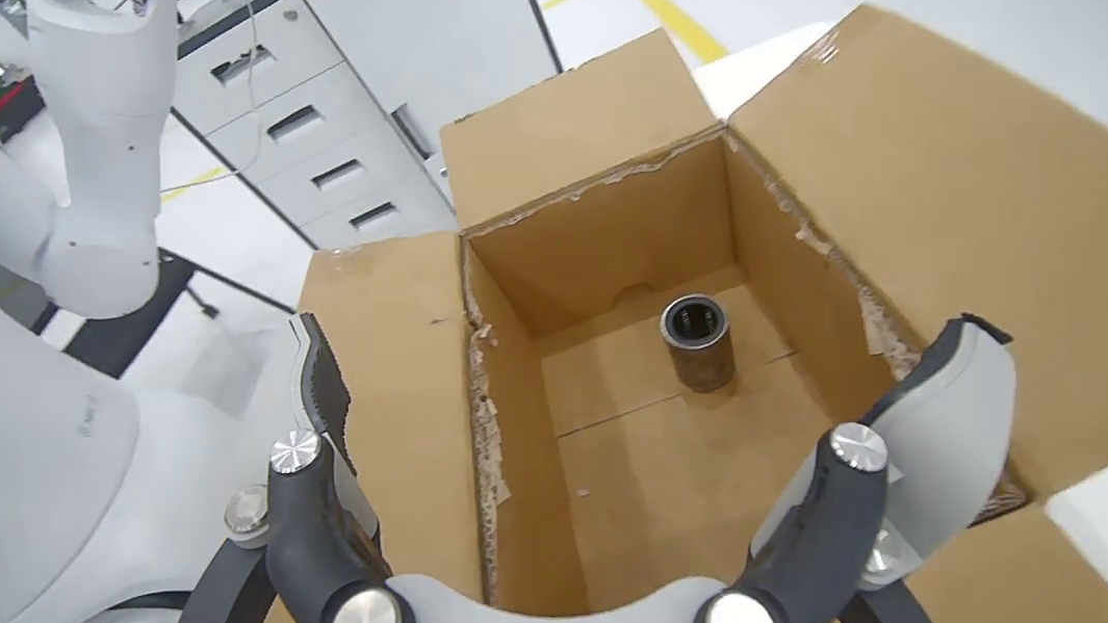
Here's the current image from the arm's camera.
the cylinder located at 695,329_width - 4.7 cm
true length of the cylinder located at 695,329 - 8.0 cm
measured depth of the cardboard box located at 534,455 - 37.2 cm
